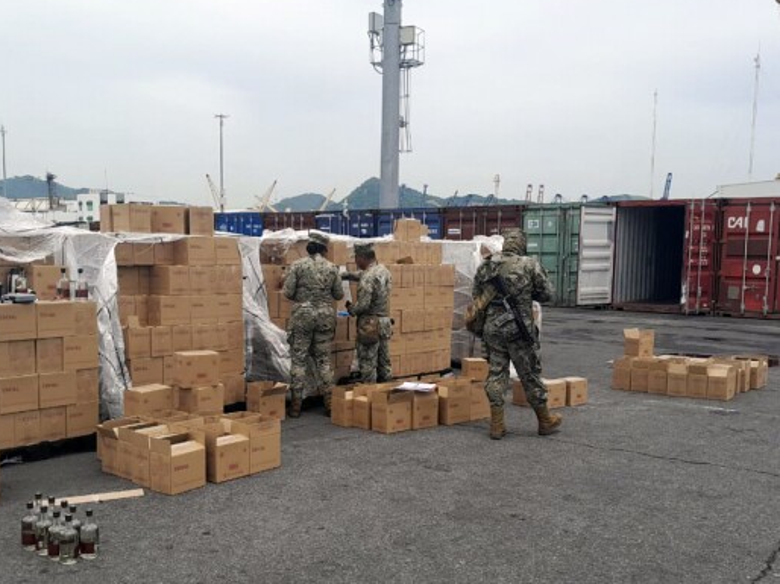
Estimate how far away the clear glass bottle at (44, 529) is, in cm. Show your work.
Edges: (46, 504), (39, 554)
Physical span ≈ 29.5 cm
Span in the image = √((46 - 39)² + (554 - 504)²) = 50 px
Focal length ≈ 720 px
Distance from the camera = focal length × physical span / span in the image = 720 × 29.5 / 50 = 424.8 cm
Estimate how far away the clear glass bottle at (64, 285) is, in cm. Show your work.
Edges: (62, 267), (62, 299)
Physical span ≈ 29.4 cm
Span in the image = 299 - 267 = 32 px
Distance from the camera = focal length × physical span / span in the image = 720 × 29.4 / 32 = 661.5 cm
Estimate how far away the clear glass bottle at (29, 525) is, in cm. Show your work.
Edges: (32, 501), (29, 550)
Physical span ≈ 28.9 cm
Span in the image = √((32 - 29)² + (550 - 501)²) = 49 px
Distance from the camera = focal length × physical span / span in the image = 720 × 28.9 / 49 = 424.7 cm
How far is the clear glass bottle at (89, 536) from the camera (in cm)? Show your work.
Edges: (89, 508), (88, 559)
Physical span ≈ 29.3 cm
Span in the image = √((89 - 88)² + (559 - 508)²) = 51 px
Distance from the camera = focal length × physical span / span in the image = 720 × 29.3 / 51 = 413.6 cm
